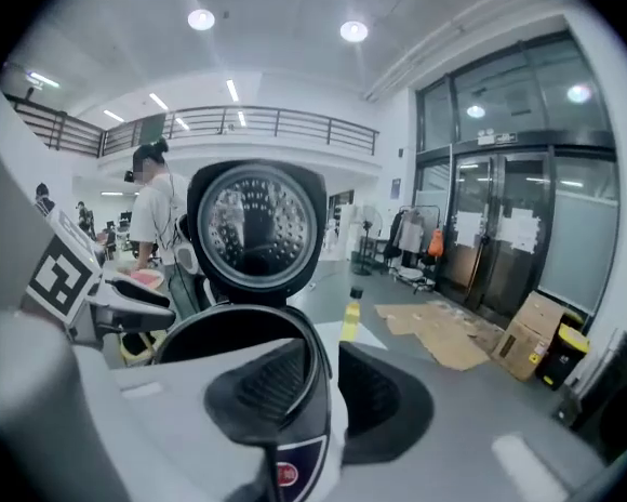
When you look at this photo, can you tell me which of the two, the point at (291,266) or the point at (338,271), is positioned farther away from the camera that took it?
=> The point at (338,271).
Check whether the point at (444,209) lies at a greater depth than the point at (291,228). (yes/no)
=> Yes.
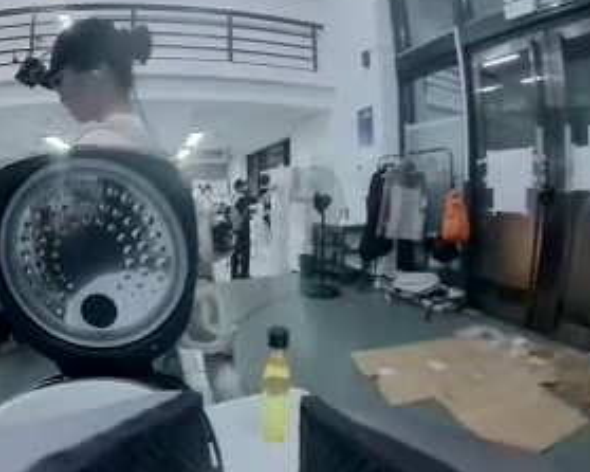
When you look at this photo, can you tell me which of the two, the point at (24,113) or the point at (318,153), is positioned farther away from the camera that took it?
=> The point at (318,153).
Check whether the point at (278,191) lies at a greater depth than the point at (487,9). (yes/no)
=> Yes.
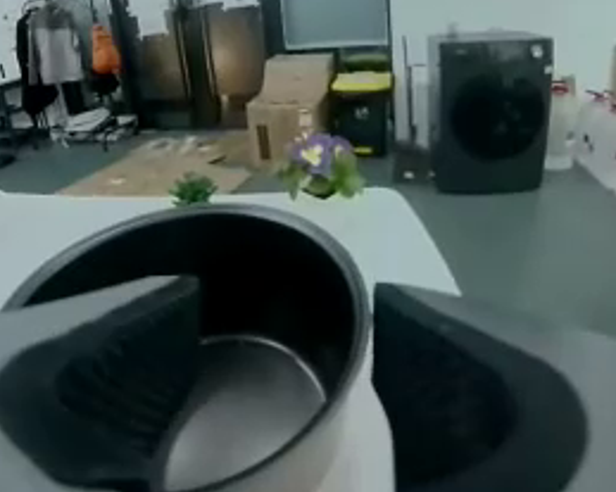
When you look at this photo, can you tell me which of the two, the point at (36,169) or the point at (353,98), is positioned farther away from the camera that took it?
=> The point at (36,169).
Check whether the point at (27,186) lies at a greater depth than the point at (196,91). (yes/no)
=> No.
